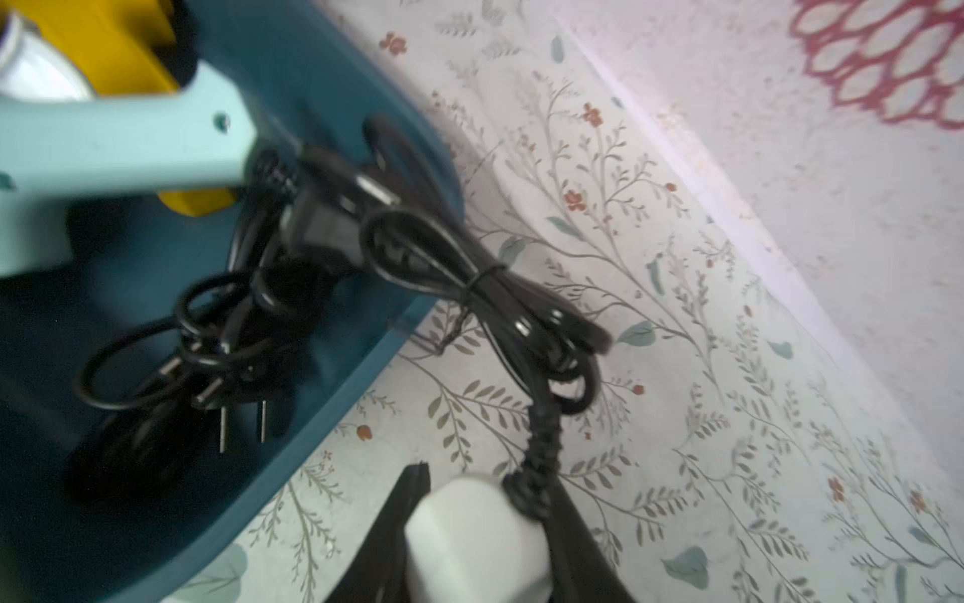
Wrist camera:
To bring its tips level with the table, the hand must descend 6.7 cm.
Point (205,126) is 4.8 cm above the table.
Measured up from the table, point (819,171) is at 5.1 cm.
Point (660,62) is 1.9 cm above the table.
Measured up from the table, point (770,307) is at 0.0 cm.
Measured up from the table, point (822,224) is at 3.5 cm.
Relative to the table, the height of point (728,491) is 0.0 cm.
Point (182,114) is 4.7 cm above the table.
